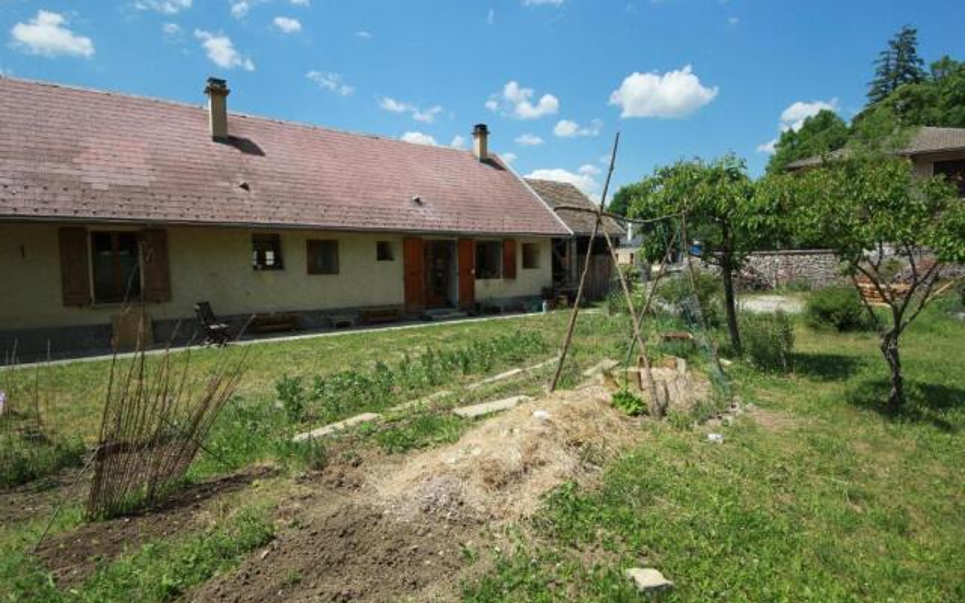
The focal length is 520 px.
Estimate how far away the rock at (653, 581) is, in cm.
298.2
